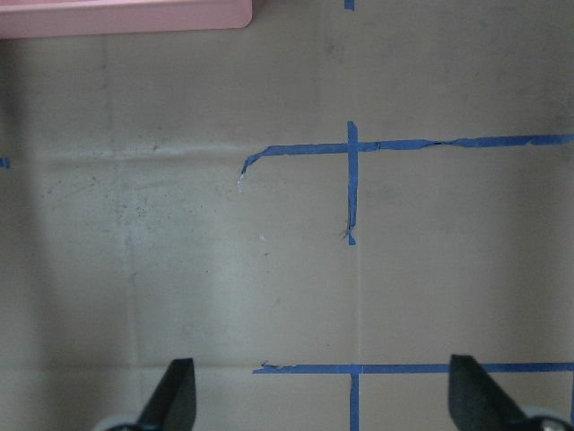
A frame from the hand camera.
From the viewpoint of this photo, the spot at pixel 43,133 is 447 mm away.
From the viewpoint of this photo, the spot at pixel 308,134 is 431 mm away.
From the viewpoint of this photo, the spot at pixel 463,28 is 408 mm away.
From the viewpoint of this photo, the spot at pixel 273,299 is 457 mm away.
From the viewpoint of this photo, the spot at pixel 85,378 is 482 mm away.
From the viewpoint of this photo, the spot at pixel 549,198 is 425 mm away.
